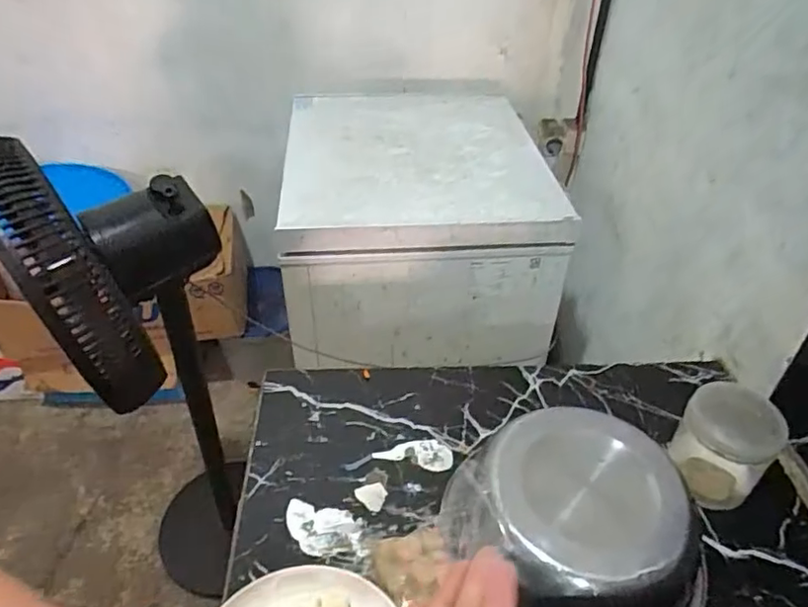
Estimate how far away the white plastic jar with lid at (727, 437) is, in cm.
61.8
